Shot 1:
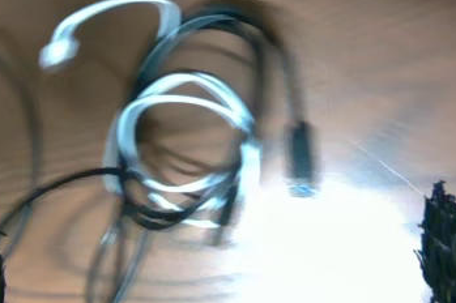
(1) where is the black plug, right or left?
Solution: Right
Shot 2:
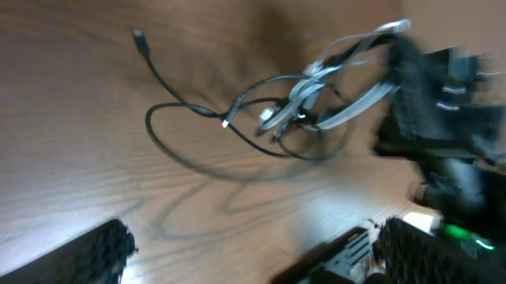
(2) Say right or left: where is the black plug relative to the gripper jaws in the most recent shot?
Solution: Left
